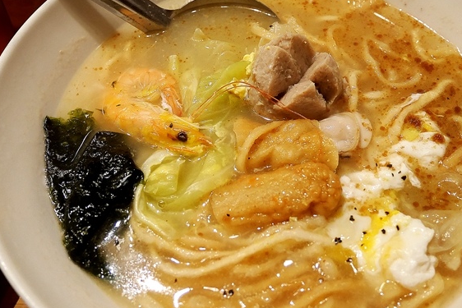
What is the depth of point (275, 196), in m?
0.163
